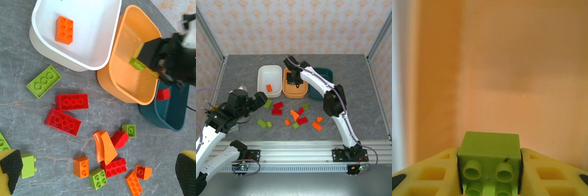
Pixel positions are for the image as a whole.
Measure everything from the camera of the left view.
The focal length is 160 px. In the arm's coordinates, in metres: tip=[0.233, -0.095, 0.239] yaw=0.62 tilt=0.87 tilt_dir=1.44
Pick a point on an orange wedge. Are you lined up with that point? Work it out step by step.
Orange wedge: at (107, 150)
Spot straight below the gripper: (15, 134)
Error right in the image ≈ 0.176 m
Error up in the image ≈ -0.042 m
Image right, in the arm's axes = (cos(yaw), sin(yaw)) = (cos(0.62), sin(0.62)) = (0.814, 0.581)
Image up, in the arm's axes = (-sin(yaw), cos(yaw)) = (-0.581, 0.814)
Move = error right × image right + error up × image up = 0.176 × (0.814, 0.581) + (-0.042) × (-0.581, 0.814) = (0.168, 0.068) m
Target = tip + move = (0.233, -0.095) + (0.168, 0.068) = (0.401, -0.027) m
Length of the move = √(0.168² + 0.068²) = 0.181 m
Lined up (within 0.02 m)? 0.181 ≥ 0.02, so no
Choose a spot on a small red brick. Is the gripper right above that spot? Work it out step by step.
Small red brick: at (120, 138)
Spot straight below the gripper: (15, 134)
Error right in the image ≈ 0.217 m
Error up in the image ≈ -0.021 m
Image right, in the arm's axes = (cos(yaw), sin(yaw)) = (cos(0.62), sin(0.62)) = (0.814, 0.581)
Image up, in the arm's axes = (-sin(yaw), cos(yaw)) = (-0.581, 0.814)
Move = error right × image right + error up × image up = 0.217 × (0.814, 0.581) + (-0.021) × (-0.581, 0.814) = (0.189, 0.109) m
Target = tip + move = (0.233, -0.095) + (0.189, 0.109) = (0.422, 0.014) m
Length of the move = √(0.189² + 0.109²) = 0.218 m
Lined up (within 0.02 m)? 0.218 ≥ 0.02, so no
